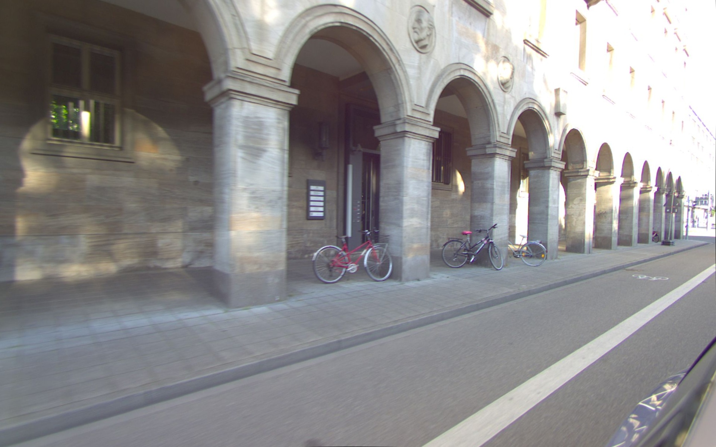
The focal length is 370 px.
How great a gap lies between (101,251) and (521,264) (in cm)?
1019

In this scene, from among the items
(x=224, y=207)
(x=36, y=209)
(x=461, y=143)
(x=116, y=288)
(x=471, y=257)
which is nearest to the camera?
(x=224, y=207)

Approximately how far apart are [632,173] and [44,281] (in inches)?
951

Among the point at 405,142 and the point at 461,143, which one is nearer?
the point at 405,142

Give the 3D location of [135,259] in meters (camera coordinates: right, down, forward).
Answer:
(-4.39, 0.78, 7.47)

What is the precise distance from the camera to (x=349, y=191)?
1092 centimetres

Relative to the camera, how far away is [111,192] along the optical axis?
7199 millimetres

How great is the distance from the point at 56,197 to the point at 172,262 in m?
2.31

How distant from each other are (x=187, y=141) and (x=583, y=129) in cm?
1380

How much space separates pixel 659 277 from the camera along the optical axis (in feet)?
31.5

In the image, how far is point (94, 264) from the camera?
277 inches

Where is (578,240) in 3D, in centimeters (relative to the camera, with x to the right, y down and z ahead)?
(914, 81, 1500)

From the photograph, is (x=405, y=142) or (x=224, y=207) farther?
(x=405, y=142)

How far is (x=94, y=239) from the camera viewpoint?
7.03 metres

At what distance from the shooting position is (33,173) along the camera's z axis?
21.1 feet

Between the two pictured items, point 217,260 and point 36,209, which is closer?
point 217,260

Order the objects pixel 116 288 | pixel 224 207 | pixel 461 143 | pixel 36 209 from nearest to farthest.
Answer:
pixel 224 207, pixel 116 288, pixel 36 209, pixel 461 143

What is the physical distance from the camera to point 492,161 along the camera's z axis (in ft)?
32.8

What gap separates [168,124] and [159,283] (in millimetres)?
3350

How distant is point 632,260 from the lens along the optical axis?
12.5m

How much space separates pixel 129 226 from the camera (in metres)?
7.42

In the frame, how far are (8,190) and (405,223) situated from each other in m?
7.04

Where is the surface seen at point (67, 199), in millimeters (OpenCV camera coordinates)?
(-5223, -344, 6767)
